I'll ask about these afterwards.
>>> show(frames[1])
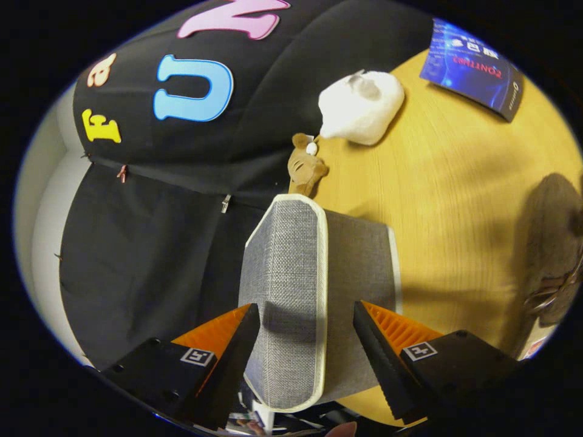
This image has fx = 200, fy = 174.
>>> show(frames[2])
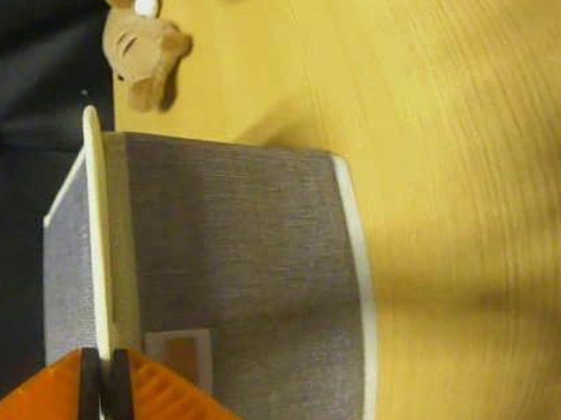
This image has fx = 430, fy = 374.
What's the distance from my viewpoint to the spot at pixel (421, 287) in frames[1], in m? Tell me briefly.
Approximately 0.190m.

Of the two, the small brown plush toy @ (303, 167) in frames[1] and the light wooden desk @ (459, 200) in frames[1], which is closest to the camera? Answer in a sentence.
It's the light wooden desk.

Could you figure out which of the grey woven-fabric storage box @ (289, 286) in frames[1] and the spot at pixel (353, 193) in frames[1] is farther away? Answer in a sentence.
That's the spot at pixel (353, 193) in frames[1].

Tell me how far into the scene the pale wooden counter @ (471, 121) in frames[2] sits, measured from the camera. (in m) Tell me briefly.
Close to 0.229m.

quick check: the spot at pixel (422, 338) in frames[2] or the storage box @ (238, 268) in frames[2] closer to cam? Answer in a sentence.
The closer one is the storage box @ (238, 268) in frames[2].

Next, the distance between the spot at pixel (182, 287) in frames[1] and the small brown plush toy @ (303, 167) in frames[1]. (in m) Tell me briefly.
About 0.884m.

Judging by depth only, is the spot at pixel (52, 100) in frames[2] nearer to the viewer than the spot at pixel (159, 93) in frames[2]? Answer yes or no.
No

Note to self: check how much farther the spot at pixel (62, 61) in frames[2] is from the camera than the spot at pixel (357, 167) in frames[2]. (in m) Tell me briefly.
Estimated 0.509m.

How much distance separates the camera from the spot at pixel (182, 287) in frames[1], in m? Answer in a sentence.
The spot at pixel (182, 287) in frames[1] sits about 0.859m away.

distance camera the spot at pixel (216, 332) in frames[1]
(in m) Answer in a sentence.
I'd say 0.093m.

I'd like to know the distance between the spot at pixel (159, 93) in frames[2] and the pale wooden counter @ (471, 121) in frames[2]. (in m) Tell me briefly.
Somewhere around 0.385m.

